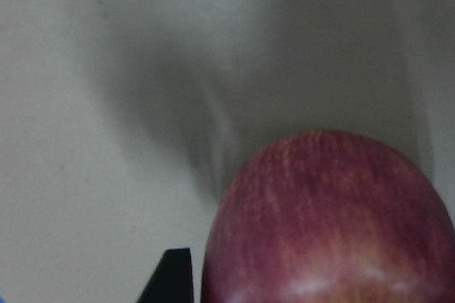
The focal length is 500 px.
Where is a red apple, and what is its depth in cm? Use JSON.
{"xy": [333, 242], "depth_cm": 11.7}
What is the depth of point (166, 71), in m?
0.151
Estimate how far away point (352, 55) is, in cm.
15.0
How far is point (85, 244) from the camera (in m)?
0.177
